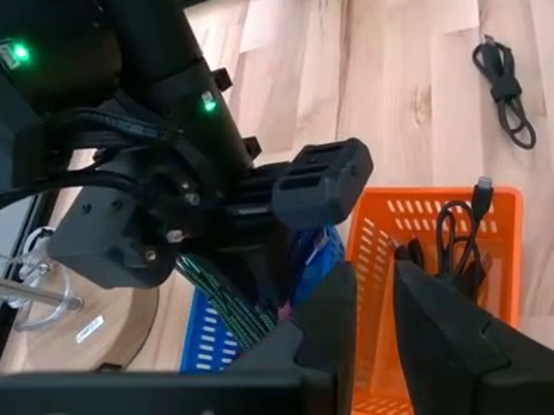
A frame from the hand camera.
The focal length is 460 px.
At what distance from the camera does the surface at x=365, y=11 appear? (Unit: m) approximately 0.485 m
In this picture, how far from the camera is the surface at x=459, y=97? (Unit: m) approximately 0.383 m
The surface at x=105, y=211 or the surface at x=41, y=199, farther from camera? the surface at x=41, y=199
